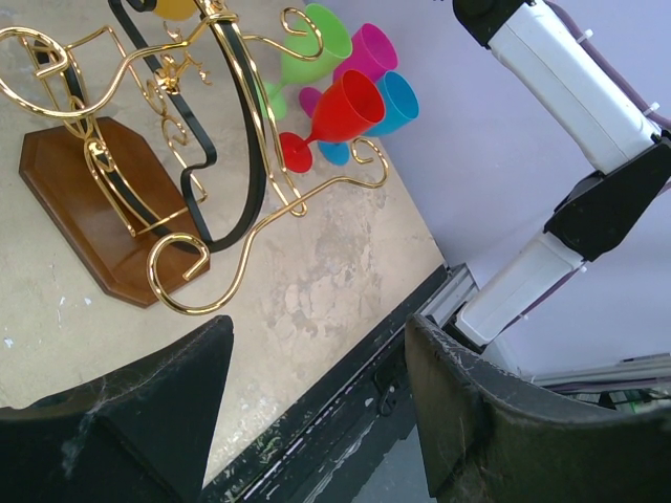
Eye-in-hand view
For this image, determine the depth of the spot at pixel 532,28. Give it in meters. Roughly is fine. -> 0.38
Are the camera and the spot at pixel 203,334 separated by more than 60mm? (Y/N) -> Y
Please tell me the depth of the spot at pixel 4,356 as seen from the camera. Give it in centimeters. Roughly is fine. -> 36
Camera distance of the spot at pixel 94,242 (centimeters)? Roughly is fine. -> 42
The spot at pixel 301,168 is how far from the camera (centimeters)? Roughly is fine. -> 67
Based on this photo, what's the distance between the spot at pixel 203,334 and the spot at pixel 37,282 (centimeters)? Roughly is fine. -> 37
